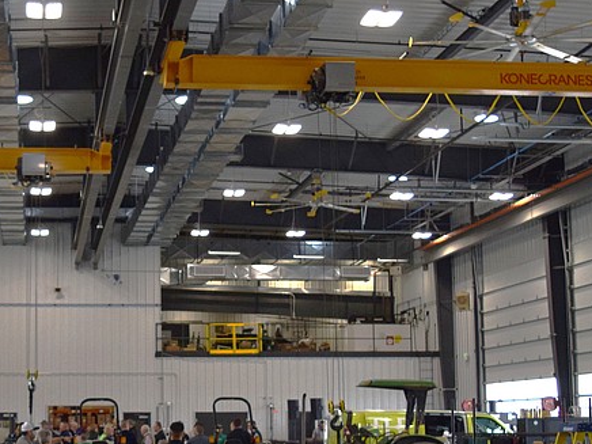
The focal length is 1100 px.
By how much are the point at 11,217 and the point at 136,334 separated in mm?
5234

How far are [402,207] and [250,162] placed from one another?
682cm

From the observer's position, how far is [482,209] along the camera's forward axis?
1024 inches

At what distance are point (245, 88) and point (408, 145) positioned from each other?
961cm

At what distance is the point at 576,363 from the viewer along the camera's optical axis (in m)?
22.8

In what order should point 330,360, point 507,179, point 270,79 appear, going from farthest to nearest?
point 330,360
point 507,179
point 270,79

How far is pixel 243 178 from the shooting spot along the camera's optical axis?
23355mm

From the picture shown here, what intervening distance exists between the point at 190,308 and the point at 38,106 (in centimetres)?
1315

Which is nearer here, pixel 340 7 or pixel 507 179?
pixel 340 7

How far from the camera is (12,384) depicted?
25254 millimetres

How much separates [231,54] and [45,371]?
14.8 metres

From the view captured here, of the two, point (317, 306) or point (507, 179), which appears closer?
point (507, 179)

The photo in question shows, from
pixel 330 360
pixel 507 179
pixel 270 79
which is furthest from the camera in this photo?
pixel 330 360

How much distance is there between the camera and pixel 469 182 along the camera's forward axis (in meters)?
23.2

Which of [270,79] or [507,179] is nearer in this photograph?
[270,79]

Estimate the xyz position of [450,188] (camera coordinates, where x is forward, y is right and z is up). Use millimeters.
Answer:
(22830, 3001, 654)

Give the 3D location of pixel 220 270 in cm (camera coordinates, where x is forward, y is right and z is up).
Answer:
(2969, -203, -132)

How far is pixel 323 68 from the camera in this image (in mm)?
12349

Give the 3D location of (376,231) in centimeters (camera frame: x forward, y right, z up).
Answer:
(2777, 193, -25)

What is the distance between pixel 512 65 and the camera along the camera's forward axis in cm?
1335

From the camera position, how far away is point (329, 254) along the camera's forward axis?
28261 mm

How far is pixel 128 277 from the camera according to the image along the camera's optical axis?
1038 inches

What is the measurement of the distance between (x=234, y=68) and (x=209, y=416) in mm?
14503
